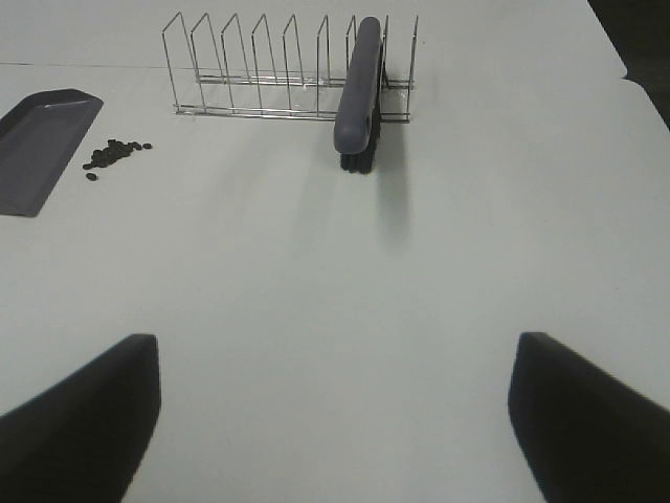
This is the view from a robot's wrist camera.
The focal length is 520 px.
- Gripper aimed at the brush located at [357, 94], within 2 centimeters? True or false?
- False
